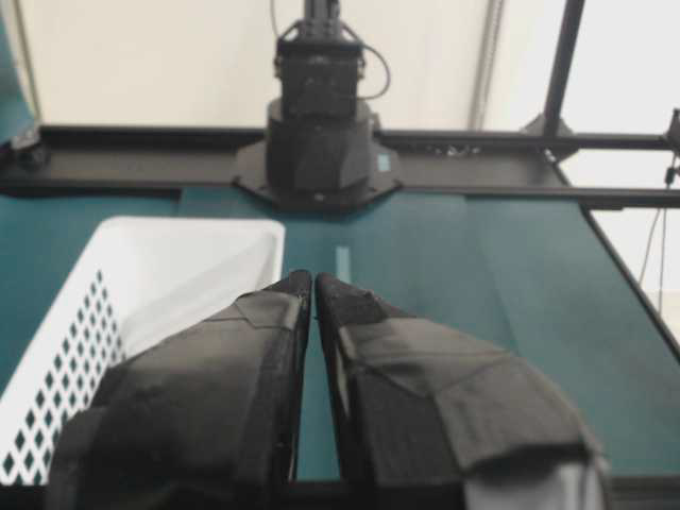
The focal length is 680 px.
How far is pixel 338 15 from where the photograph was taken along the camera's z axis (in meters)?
0.740

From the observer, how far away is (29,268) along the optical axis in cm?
67.3

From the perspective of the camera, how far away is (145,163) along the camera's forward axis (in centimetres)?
88.8

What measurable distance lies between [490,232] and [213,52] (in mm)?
981

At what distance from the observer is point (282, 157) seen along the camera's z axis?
2.575 ft

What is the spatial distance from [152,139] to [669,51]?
119.0cm

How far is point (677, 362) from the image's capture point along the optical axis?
1.860ft

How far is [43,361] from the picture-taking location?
39.1cm

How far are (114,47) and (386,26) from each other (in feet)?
2.001

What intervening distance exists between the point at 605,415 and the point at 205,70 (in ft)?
4.136

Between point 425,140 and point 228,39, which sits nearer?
point 425,140

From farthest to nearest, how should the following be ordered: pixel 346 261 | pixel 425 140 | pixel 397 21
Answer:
pixel 397 21, pixel 425 140, pixel 346 261

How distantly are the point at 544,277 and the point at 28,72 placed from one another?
4.324 feet

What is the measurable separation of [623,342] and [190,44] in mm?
1209

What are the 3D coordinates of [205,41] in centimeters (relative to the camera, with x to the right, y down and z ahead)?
(-27.3, -46.6, 150.6)

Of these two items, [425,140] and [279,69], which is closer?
[279,69]

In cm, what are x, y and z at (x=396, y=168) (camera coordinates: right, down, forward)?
(8.7, -10.4, 85.4)

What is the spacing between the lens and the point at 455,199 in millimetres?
816

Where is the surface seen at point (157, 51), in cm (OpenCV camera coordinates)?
(-38.2, -44.8, 151.9)

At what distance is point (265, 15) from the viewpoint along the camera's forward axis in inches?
58.04

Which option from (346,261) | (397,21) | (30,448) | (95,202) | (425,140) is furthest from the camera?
(397,21)

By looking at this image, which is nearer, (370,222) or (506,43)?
(370,222)

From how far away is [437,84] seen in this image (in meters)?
1.544
